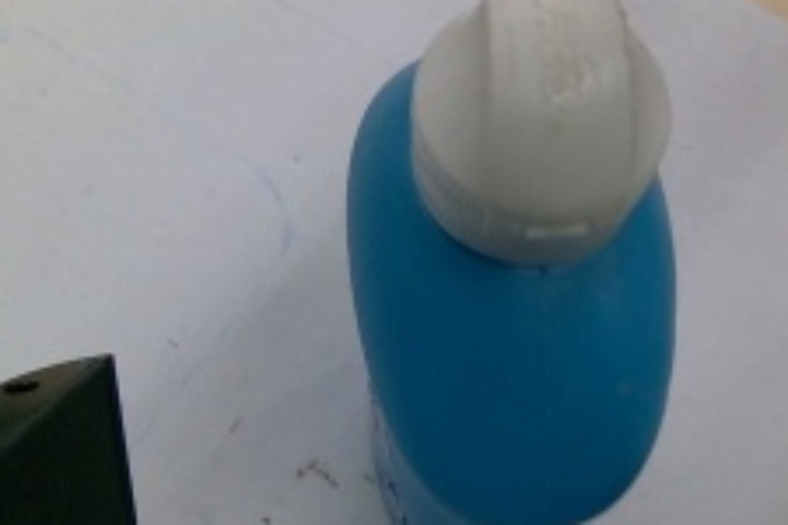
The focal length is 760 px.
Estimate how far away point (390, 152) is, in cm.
10.8
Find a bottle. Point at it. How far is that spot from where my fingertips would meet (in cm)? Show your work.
Where the fingertips would meet: at (485, 417), depth ≈ 11.4 cm
Bottle: at (509, 243), depth ≈ 9.6 cm
Forward = object depth - fingertip depth = 9.6 - 11.4 = -1.8 cm
Right of the fingertips ≈ 0.2 cm
Down from the fingertips ≈ -2.3 cm
Distance = √(forward² + right² + down²) = √((-1.8)² + 0.2² + (-2.3)²) = 2.9 cm
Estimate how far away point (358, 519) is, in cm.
26.4
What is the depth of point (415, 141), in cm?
9.6
